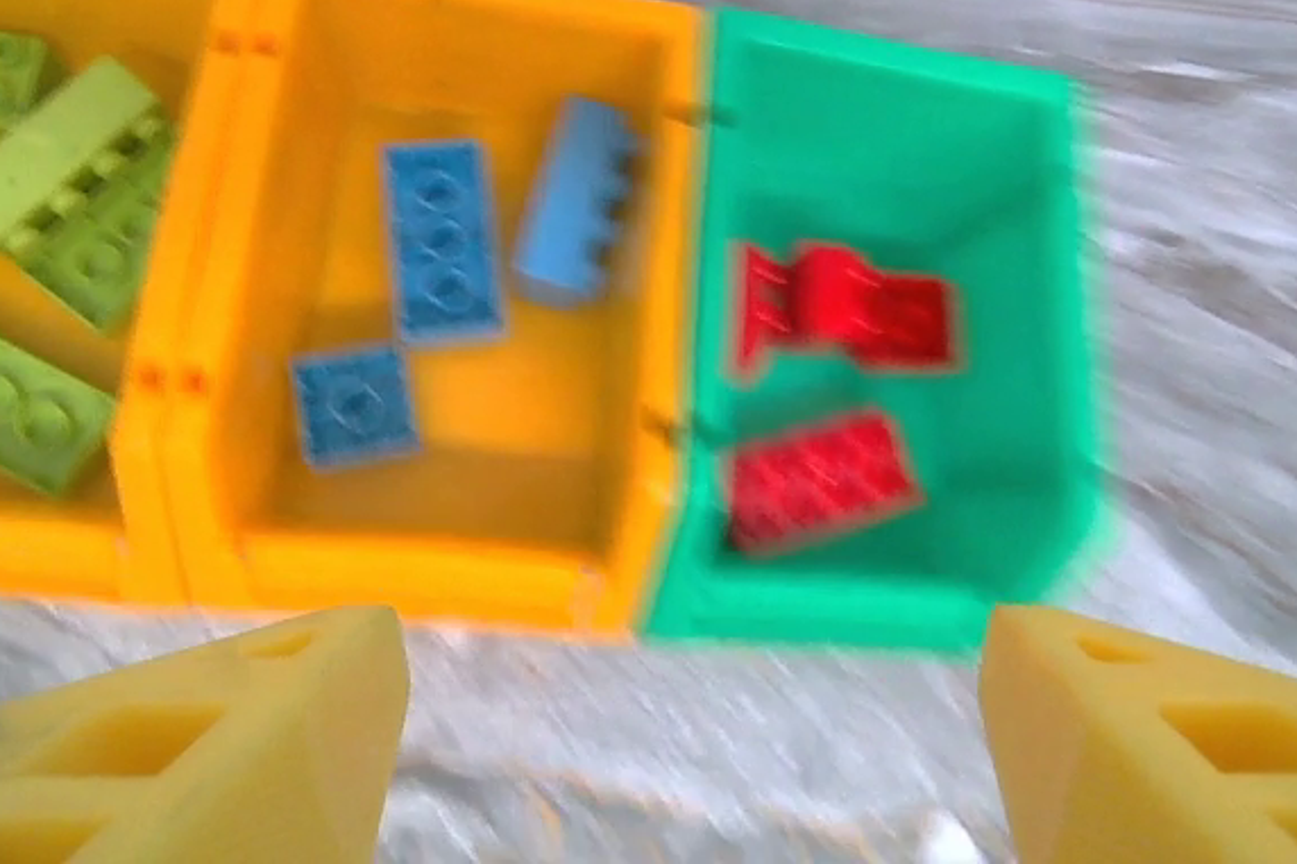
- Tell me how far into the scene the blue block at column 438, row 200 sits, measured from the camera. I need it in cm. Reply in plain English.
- The blue block at column 438, row 200 sits 28.3 cm from the camera.
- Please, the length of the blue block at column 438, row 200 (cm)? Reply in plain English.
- Measured along its longest side, the blue block at column 438, row 200 is about 6.4 cm.
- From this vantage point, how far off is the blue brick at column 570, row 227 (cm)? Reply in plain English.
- The distance from the camera to the blue brick at column 570, row 227 is 27.8 cm.
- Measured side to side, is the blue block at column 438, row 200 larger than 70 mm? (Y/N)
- N.
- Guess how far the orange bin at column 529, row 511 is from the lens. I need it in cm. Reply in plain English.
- From the viewpoint of this photo, the orange bin at column 529, row 511 is 28.6 cm away.
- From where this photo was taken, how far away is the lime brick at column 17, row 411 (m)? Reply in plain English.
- Seen from the camera, the lime brick at column 17, row 411 lies at a depth of 0.254 m.
